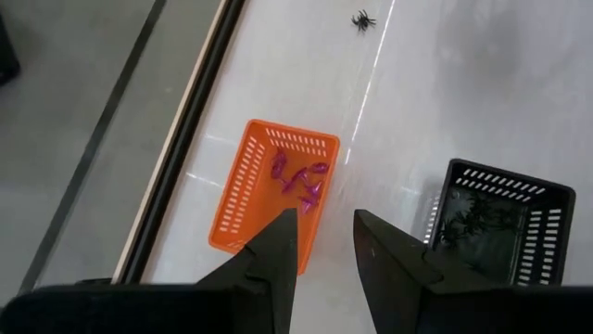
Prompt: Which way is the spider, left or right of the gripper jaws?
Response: Right, that's it.

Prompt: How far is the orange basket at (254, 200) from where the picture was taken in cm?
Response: The camera is 38.8 centimetres from the orange basket.

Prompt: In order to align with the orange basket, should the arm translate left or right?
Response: Left, judging by the image.

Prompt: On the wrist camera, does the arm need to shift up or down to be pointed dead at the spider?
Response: Camera frame says up.

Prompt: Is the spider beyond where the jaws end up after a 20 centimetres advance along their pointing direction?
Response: Yep

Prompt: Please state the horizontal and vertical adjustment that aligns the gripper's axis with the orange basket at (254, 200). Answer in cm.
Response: Go 6.9 centimetres left and 11.4 centimetres down.

